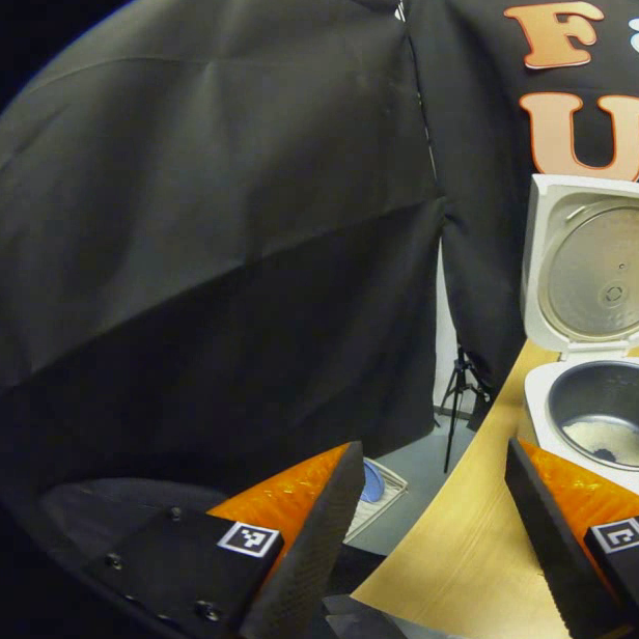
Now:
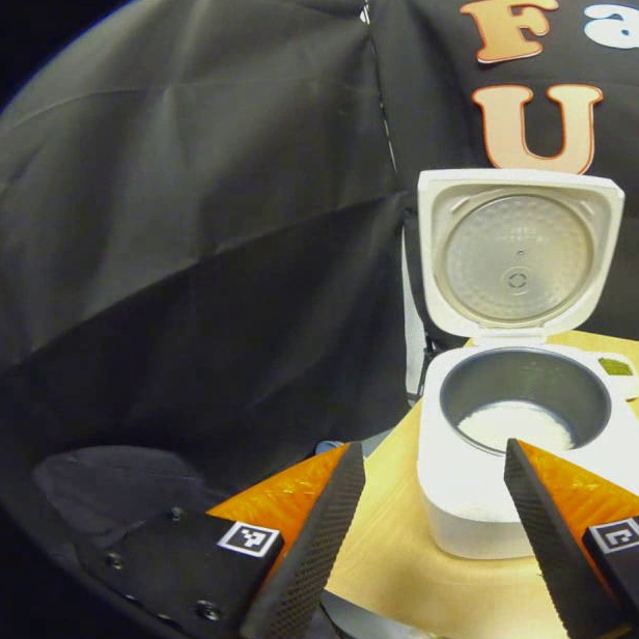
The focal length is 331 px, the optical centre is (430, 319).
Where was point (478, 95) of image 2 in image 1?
[526, 101]
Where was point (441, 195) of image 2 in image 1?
[559, 202]
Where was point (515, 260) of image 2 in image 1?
[615, 274]
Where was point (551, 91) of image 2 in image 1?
[601, 101]
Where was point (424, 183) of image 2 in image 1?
[543, 188]
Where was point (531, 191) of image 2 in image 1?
[638, 204]
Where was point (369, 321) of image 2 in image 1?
[407, 332]
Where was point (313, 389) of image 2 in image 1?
[351, 405]
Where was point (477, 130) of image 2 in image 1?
[524, 136]
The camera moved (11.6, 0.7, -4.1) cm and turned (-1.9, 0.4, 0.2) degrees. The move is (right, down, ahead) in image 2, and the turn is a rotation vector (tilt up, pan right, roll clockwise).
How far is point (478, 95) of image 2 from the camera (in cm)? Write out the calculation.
Match in image 1: (526, 101)
Lens distortion: too large to triangulate
Depth by eye ~ 71.3 cm
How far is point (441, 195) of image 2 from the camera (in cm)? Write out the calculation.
Match in image 1: (559, 202)
Lens distortion: too large to triangulate
Depth by eye ~ 33.9 cm
